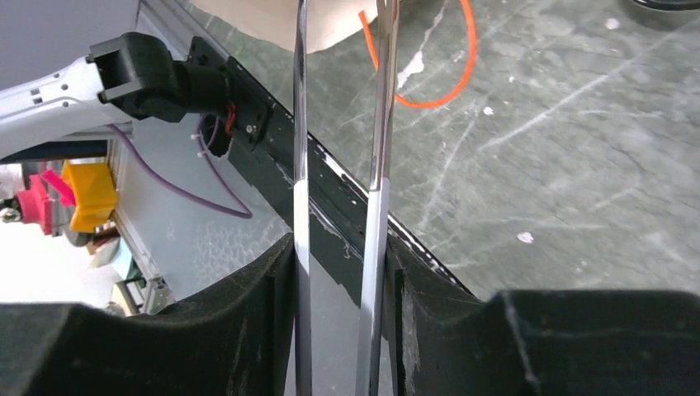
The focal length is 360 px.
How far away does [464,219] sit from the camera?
12.53 inches

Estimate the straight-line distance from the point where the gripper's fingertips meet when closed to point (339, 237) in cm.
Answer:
25.9

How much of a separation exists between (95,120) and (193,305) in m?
0.434

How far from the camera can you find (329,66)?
38.6 centimetres

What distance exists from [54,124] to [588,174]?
1.710 feet

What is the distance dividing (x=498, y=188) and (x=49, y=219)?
1438 millimetres

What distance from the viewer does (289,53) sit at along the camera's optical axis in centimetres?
42.1

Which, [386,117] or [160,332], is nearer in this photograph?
[160,332]

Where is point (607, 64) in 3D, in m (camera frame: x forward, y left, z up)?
(0.238, -0.169, 0.089)

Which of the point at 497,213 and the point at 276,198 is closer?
the point at 497,213

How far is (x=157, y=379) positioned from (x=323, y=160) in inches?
14.61

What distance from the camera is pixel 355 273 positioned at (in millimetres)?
399

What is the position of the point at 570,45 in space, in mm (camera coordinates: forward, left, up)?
(249, -151, 106)

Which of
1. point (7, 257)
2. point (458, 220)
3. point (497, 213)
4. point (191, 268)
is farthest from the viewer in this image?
point (7, 257)

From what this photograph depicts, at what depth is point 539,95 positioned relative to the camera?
266mm

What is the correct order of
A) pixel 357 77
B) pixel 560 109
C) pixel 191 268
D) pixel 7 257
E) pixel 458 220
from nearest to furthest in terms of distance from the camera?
pixel 560 109
pixel 458 220
pixel 357 77
pixel 191 268
pixel 7 257

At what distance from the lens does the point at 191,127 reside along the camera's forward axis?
0.575m

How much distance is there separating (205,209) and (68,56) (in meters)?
0.360

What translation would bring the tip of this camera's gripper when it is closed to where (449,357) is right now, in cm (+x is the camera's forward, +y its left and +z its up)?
(-9.8, -1.9, -0.5)

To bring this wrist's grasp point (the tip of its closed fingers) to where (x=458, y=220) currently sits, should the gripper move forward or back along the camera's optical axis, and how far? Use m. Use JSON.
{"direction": "forward", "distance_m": 0.173}

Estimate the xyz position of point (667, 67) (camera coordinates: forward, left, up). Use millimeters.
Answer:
(221, -194, 80)

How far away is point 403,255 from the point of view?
115 mm

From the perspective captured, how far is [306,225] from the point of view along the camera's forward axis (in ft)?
0.415

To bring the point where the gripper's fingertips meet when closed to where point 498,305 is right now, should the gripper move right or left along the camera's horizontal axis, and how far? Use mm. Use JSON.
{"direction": "right", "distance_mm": 20}

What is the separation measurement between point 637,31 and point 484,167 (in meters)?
0.131

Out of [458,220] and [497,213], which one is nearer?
[497,213]

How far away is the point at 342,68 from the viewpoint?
37.6 centimetres
